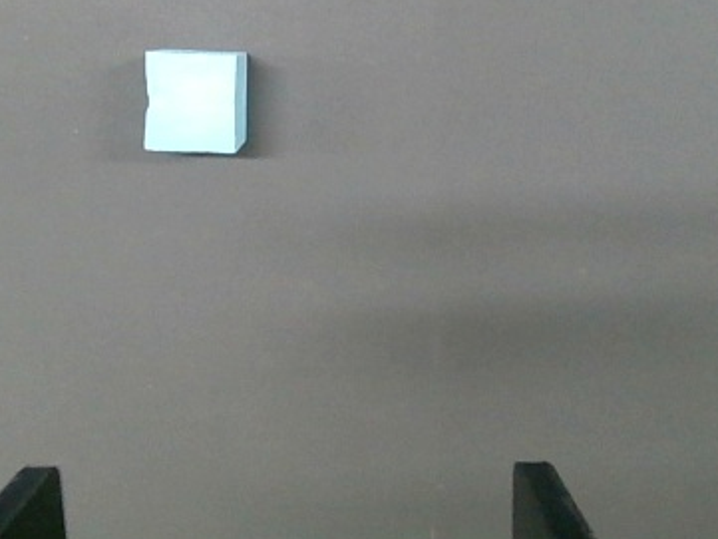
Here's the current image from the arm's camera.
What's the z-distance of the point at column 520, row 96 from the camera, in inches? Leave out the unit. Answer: 21.2
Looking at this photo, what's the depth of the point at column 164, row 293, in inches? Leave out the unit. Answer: 22.6
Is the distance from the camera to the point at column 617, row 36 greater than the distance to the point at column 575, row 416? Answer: No
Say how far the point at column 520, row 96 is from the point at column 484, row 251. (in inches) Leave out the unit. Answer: 4.5
